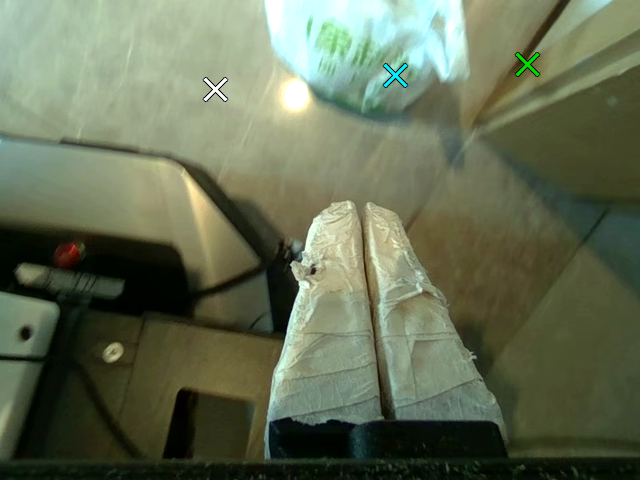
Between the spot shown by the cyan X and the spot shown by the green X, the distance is 16.9 centimeters.
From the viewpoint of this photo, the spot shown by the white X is 71.6 centimeters away.
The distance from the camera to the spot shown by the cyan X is 55.5 centimeters.
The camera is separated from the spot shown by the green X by 54.6 centimeters.
